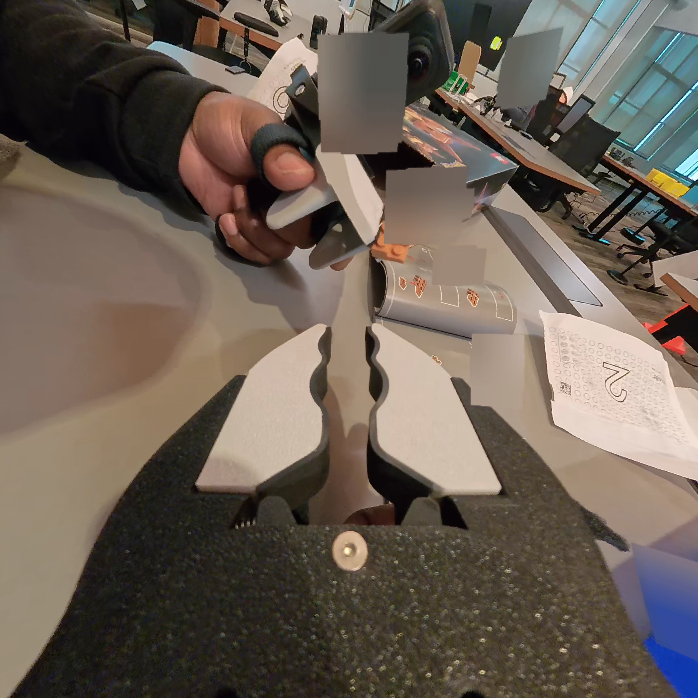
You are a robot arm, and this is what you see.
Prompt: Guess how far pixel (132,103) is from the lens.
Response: It's about 7.7 inches away.

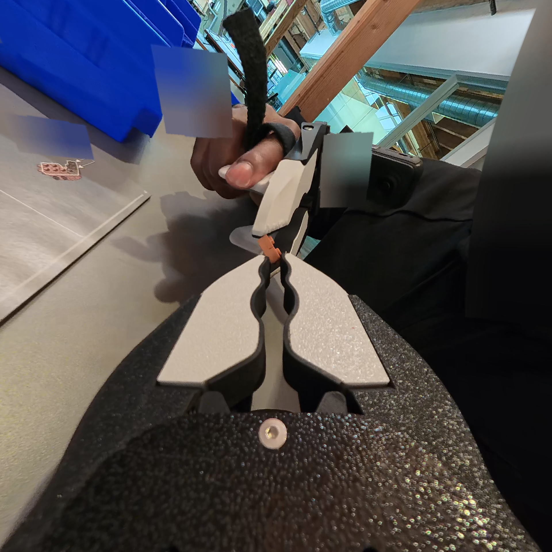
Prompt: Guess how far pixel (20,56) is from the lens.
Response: It's about 7.1 inches away.

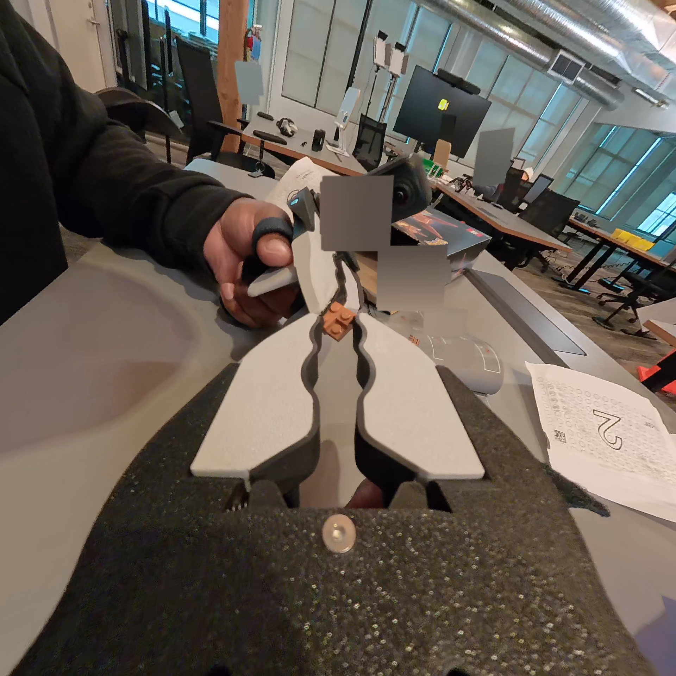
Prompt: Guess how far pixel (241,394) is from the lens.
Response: It's about 3.3 inches away.

